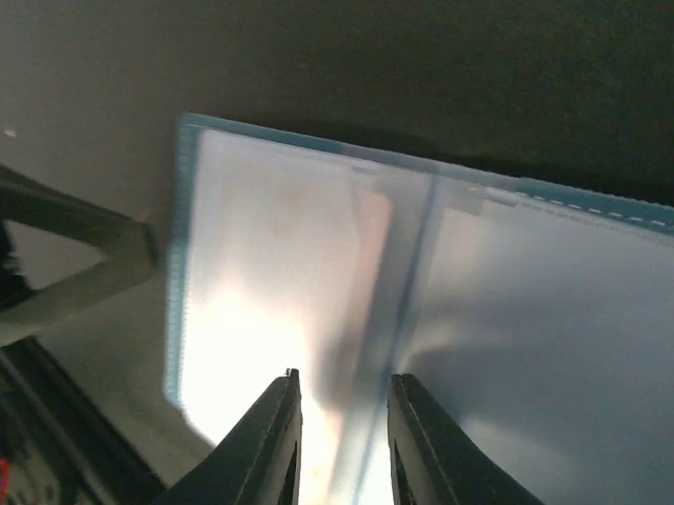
Question: Looking at this photo, would you say the spot at x=424, y=35 is nearer to the camera than the spot at x=306, y=307? (Y/N)
Answer: Y

Question: Looking at this photo, would you say the spot at x=518, y=307 is nearer to the camera than the spot at x=255, y=24? (Y/N)
Answer: Y

Question: Looking at this photo, would you say the spot at x=547, y=229 is nearer to the camera than the spot at x=115, y=321? (Y/N)
Answer: Y

Question: is the spot at x=338, y=139 closer than 80 millimetres to the camera
(Y/N)
Answer: N

